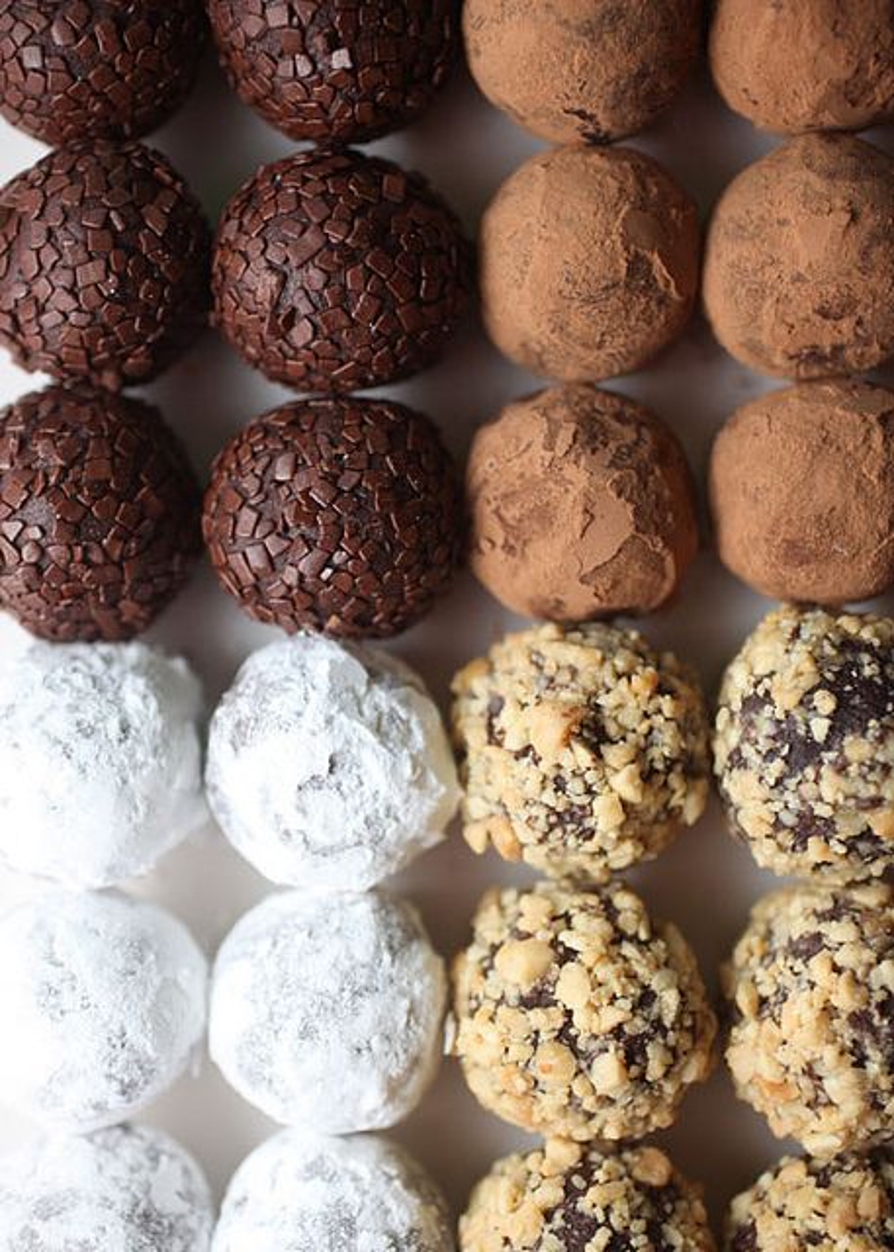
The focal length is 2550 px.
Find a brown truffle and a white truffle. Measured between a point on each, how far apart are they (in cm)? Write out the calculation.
Brown truffle: pixel (587, 263), depth: about 29.0 cm
White truffle: pixel (329, 765), depth: about 29.2 cm
Difference in the image plane: about 6.4 cm
Depth difference = 29.2 - 29.0 = 0.2 cm
Straight-line distance = sqrt(difference in the image plane^2 + depth difference^2) = sqrt(6.4^2 + 0.2^2) = 6.4 cm
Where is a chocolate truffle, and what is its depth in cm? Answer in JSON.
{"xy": [580, 1012], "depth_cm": 28.7}
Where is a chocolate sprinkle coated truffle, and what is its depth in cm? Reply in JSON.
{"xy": [339, 272], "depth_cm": 28.8}
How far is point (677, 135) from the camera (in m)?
0.307
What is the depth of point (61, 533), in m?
0.292
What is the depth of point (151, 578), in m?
0.299
